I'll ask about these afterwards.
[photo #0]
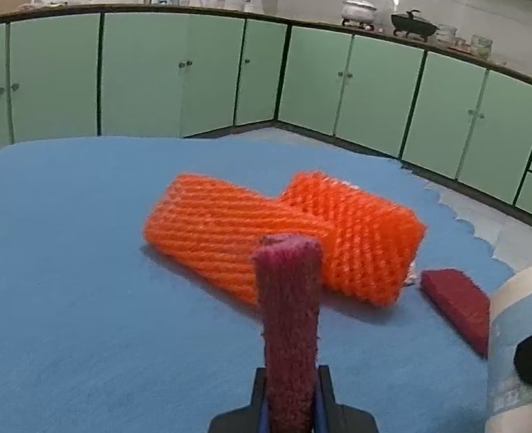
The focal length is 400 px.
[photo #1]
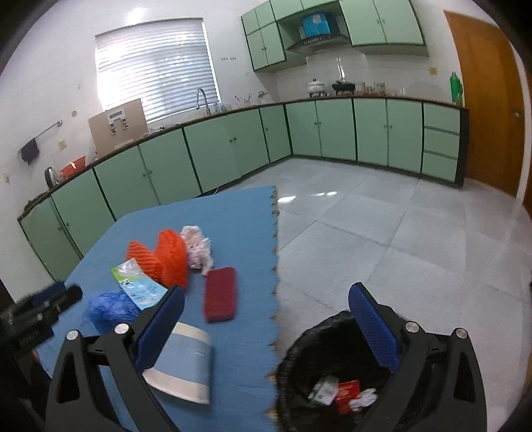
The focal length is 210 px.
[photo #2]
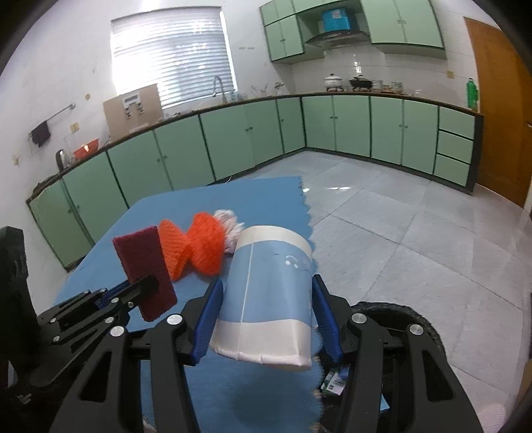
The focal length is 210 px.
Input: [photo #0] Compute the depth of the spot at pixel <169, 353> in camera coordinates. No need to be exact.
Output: 0.2 m.
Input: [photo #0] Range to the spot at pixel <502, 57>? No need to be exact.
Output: 2.1 m.
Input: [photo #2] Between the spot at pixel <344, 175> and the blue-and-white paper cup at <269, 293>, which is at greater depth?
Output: The spot at pixel <344, 175>.
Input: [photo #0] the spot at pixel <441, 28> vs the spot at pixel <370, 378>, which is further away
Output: The spot at pixel <441, 28>.
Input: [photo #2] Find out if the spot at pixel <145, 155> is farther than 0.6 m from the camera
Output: Yes.
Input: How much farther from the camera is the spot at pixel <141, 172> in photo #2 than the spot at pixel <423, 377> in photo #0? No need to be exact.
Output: 1.2 m.
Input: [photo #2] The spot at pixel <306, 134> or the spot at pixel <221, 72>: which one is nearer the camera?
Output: The spot at pixel <221, 72>.
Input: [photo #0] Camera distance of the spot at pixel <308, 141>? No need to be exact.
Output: 2.5 m.
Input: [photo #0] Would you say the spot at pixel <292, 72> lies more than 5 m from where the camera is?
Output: No.
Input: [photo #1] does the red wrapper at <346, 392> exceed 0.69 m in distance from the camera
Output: No.
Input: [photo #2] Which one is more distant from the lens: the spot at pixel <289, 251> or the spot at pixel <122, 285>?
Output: The spot at pixel <122, 285>.
